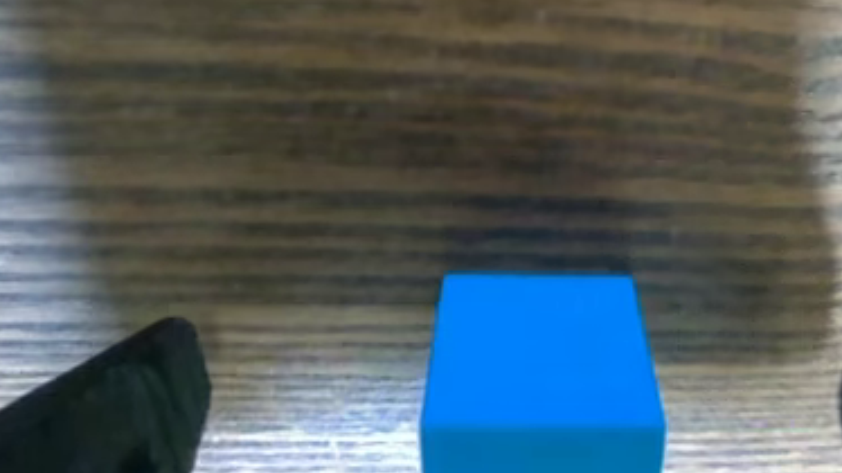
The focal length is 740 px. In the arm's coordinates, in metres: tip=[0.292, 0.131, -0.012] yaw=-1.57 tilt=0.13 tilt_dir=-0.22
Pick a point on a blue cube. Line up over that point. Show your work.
Blue cube: at (541, 426)
Where the gripper would land: (523, 364)
Offset right in the image ≈ 0.001 m
Offset up in the image ≈ 0.011 m (measured in the arm's xy plane; from this camera angle, the point appears below the landing spot)
Image right, in the arm's axes = (cos(yaw), sin(yaw)) = (cos(-1.57), sin(-1.57)) = (0.001, -1.000)
Image up, in the arm's axes = (-sin(yaw), cos(yaw)) = (1.000, 0.001)
Move = offset right * image right + offset up * image up = 0.001 * (0.001, -1.000) + 0.011 * (1.000, 0.001) = (0.011, -0.001) m
New position = tip + move = (0.292, 0.131) + (0.011, -0.001) = (0.303, 0.130) m
Length of the move = sqrt(0.011^2 + (-0.001)^2) = 0.011 m
Lined up to begin with (within 0.02 m)? 0.011 < 0.02, so yes
